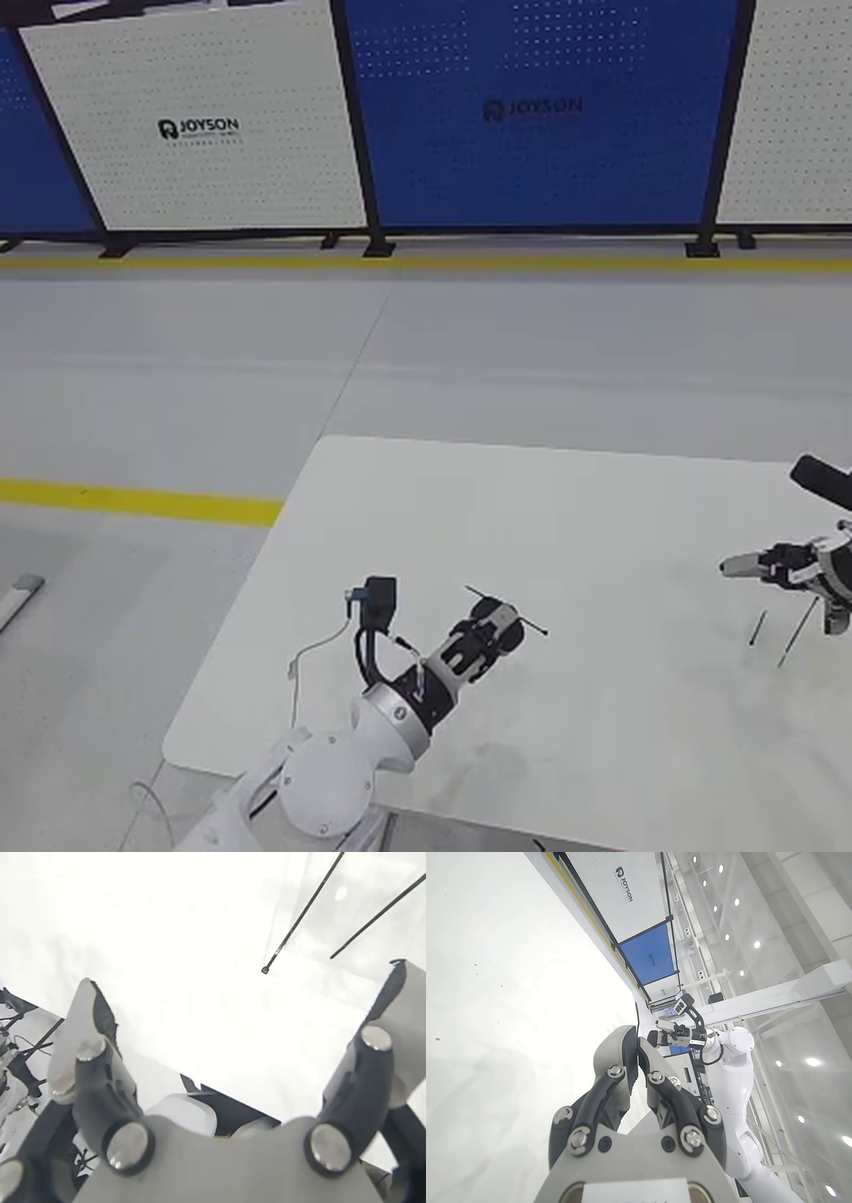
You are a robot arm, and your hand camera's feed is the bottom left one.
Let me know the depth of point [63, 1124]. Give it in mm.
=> Around 93 mm
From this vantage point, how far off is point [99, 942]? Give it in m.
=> Around 0.374 m
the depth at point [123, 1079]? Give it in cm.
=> Around 9.3 cm
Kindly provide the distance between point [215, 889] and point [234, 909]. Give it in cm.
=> Around 2.5 cm
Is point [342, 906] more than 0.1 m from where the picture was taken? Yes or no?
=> Yes
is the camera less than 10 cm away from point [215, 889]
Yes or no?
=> No
